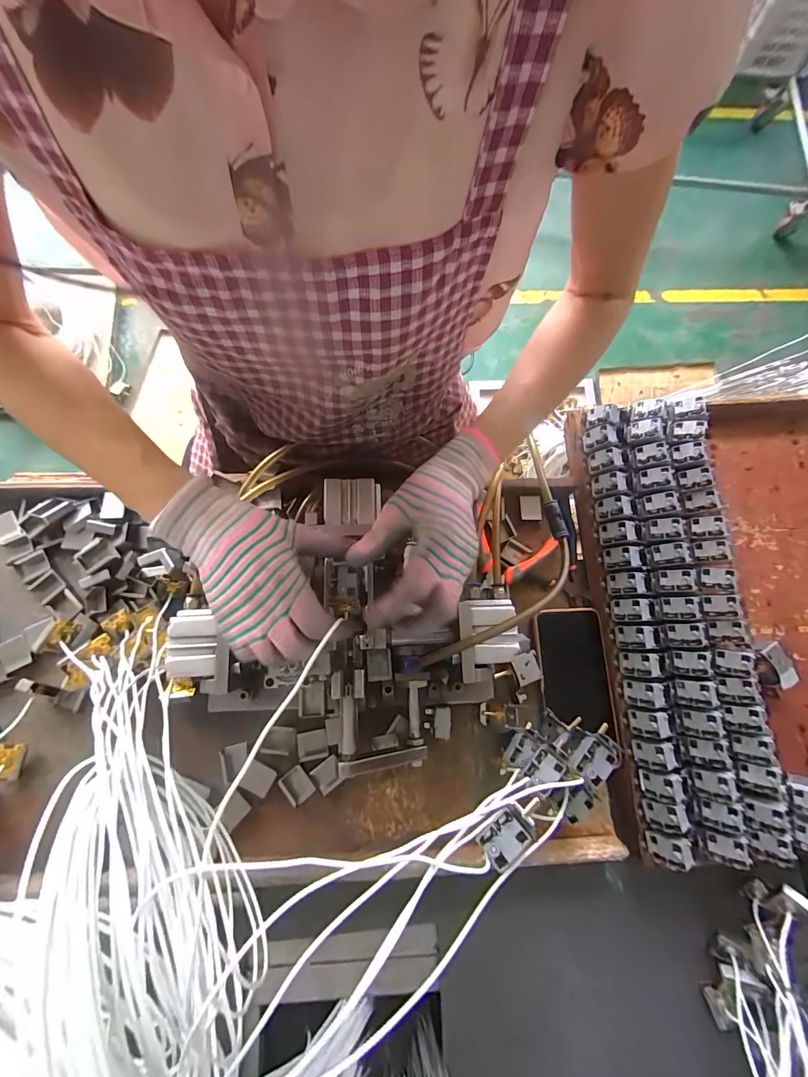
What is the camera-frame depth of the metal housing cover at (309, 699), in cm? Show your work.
Edges: (312, 681), (312, 717)
True size across the line of sight ≈ 3.8 cm
Size in pixels = 717 - 681 = 36 px
Focal length ≈ 390 px
Depth = focal length · true size / size in pixels = 390 · 3.8 / 36 = 41.2 cm
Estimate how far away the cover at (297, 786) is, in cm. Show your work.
Edges: (285, 773), (306, 800)
True size across the line of sight ≈ 3.5 cm
Size in pixels = √((306 - 285)² + (800 - 773)²) = 34 px
Depth = focal length · true size / size in pixels = 390 · 3.5 / 34 = 40.1 cm
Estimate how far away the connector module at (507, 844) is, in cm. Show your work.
Edges: (533, 822), (490, 866)
True size across the line of sight ≈ 4.1 cm
Size in pixels = √((533 - 490)² + (866 - 822)²) = 62 px
Depth = focal length · true size / size in pixels = 390 · 4.1 / 62 = 25.8 cm
